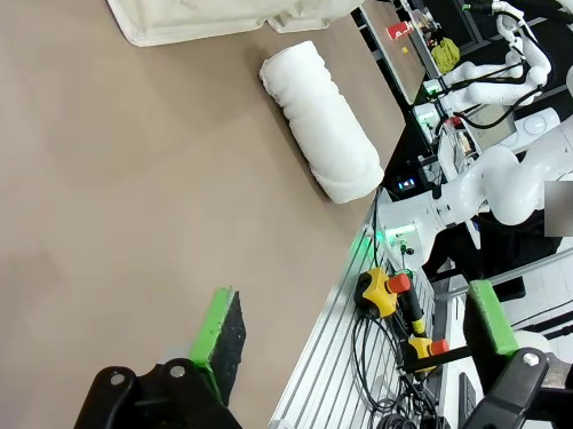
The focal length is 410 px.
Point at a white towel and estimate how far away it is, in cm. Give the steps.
Position in the image: (324, 121)
Edge pixels: (279, 52), (364, 196)
Apparent span = √((364 - 279)² + (196 - 52)²) = 167 px
Physical span ≈ 20.8 cm
Distance = focal length × physical span / apparent span = 410 × 20.8 / 167 = 51.1 cm
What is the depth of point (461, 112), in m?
2.199
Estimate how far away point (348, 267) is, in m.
0.854
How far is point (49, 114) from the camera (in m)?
0.226
